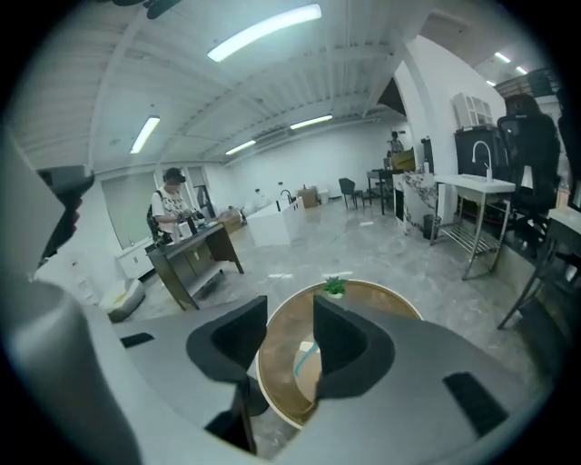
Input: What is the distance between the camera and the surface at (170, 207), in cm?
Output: Estimated at 123.7 cm.
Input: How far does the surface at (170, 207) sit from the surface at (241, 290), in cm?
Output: Somewhere around 122.4 cm.
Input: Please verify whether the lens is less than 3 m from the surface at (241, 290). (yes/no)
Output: Yes
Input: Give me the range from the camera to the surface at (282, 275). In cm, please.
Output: Its depth is about 144.7 cm.
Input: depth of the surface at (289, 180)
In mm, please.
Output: Around 4545 mm.
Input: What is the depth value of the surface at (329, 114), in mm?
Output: The camera is 2699 mm from the surface at (329, 114).
